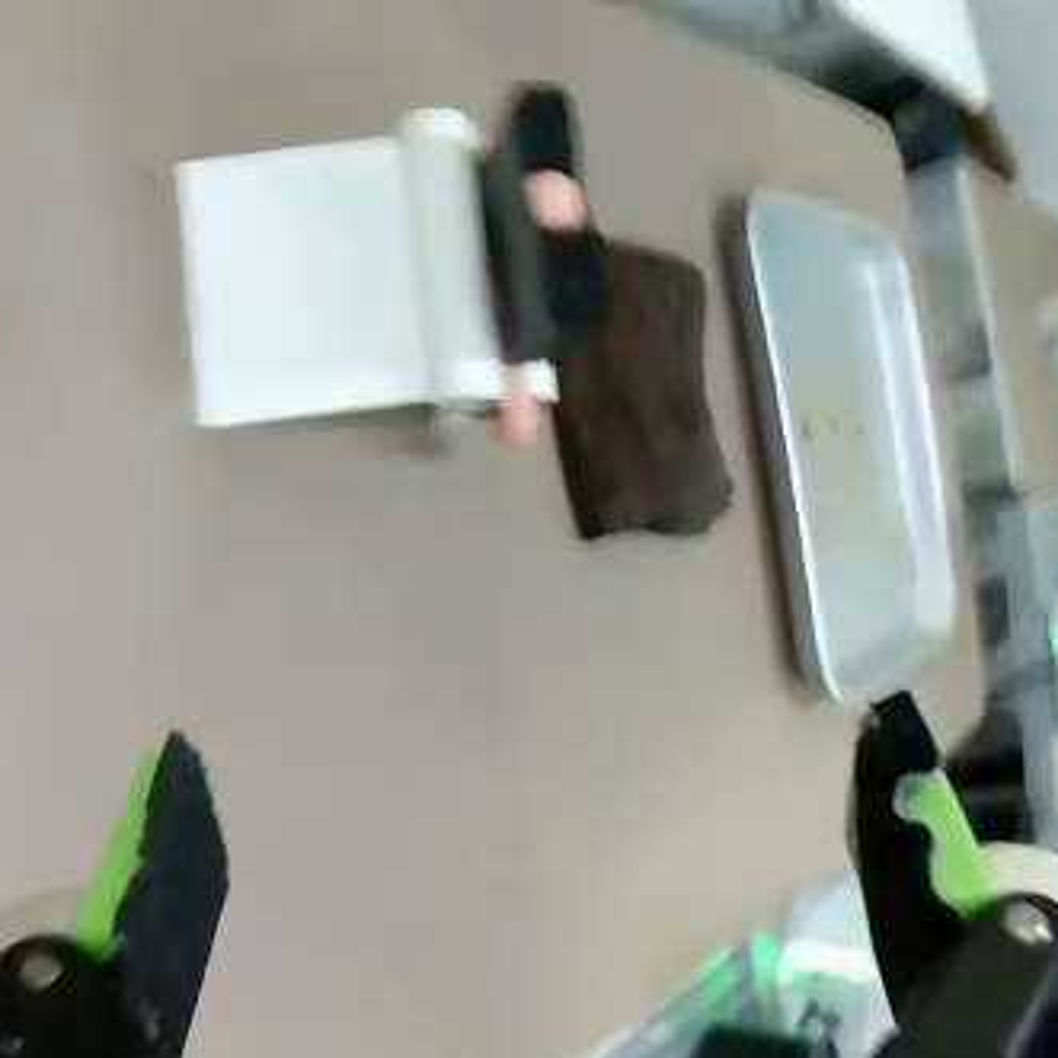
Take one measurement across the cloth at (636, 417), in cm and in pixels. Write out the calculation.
Actual size ≈ 15.8 cm
Opposite edges: (614, 243), (652, 532)
Size in pixels = √((652 - 614)² + (532 - 243)²) = 291 px
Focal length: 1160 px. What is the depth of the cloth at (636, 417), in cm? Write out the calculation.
Distance from the camera = focal length × actual size / size in pixels = 1160 × 15.8 / 291 = 63.0 cm
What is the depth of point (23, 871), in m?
0.34
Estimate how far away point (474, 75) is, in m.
0.59
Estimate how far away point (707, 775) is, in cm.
63.4
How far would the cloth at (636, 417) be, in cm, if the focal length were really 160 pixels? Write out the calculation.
Distance from the camera = focal length × actual size / size in pixels = 160 × 15.8 / 291 = 8.7 cm
